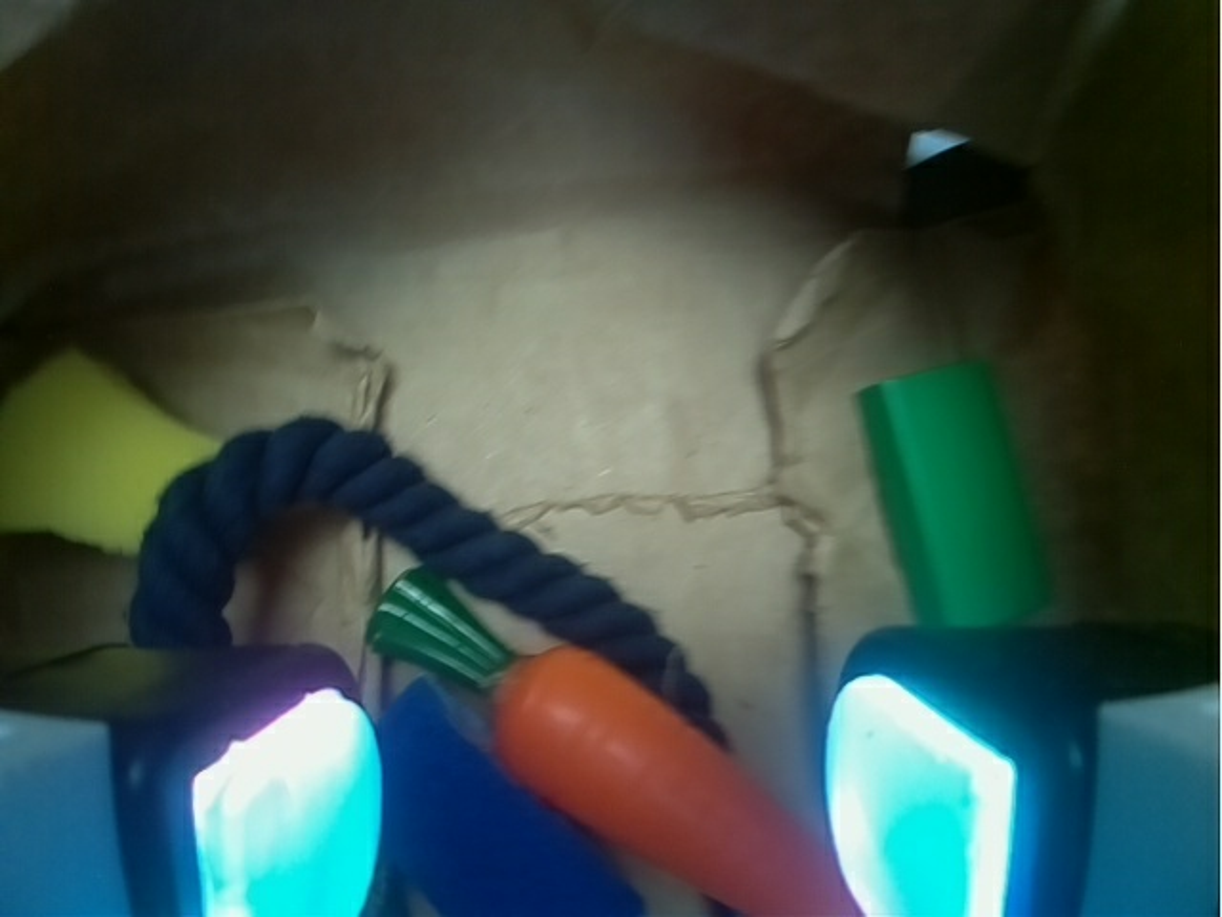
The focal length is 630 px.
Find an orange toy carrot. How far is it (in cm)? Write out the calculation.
Location: (650, 763)
Edge pixels: (576, 819), (658, 699)
Size in the image = sqrt((658 - 576)^2 + (819 - 699)^2) = 145 px
Actual size ≈ 2.8 cm
Depth = focal length * actual size / size in the image = 630 * 2.8 / 145 = 12.2 cm
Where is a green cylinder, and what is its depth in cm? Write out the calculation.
Location: (951, 495)
Edge pixels: (886, 519), (1026, 482)
Size in the image = sqrt((1026 - 886)^2 + (519 - 482)^2) = 145 px
Actual size ≈ 3.4 cm
Depth = focal length * actual size / size in the image = 630 * 3.4 / 145 = 14.8 cm
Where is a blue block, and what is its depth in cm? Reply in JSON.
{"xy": [478, 822], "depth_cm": 11.7}
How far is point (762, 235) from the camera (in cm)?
16.3
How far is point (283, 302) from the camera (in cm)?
15.5
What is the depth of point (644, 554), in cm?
15.5
